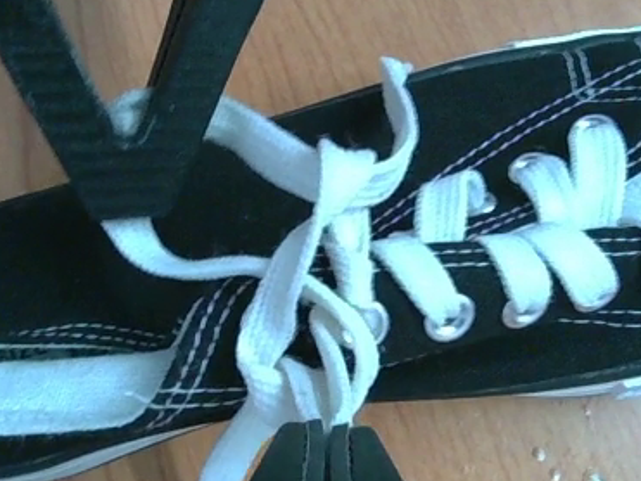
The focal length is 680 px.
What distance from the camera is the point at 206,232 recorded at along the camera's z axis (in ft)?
0.496

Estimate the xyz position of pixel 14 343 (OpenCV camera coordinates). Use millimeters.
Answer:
(-62, 21, 138)

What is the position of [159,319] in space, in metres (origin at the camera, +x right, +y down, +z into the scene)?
(-0.035, 0.017, 0.148)

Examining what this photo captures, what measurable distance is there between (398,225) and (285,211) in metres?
0.027

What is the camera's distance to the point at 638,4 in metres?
0.201

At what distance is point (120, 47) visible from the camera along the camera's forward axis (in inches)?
7.75

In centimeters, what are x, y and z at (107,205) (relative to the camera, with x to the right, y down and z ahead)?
(-3.7, -0.6, 11.8)

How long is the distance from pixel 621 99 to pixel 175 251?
0.350ft

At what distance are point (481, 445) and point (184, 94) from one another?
0.381 ft

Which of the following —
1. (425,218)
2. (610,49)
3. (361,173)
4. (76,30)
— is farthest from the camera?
(76,30)

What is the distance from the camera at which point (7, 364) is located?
0.135 meters

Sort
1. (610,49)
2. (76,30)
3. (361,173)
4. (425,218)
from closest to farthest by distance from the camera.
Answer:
(361,173) < (425,218) < (610,49) < (76,30)

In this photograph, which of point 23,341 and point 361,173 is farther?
point 23,341

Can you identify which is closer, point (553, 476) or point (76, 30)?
point (553, 476)

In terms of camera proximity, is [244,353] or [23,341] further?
[23,341]

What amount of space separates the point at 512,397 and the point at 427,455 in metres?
0.027

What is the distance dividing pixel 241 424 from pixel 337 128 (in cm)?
6.9

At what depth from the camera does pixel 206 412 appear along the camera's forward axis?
4.91 inches

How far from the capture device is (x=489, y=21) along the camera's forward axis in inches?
7.86

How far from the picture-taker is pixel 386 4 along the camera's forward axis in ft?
0.658

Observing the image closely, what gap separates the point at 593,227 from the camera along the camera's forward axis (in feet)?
0.437

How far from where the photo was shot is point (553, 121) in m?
0.155

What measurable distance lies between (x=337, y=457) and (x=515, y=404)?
0.340ft
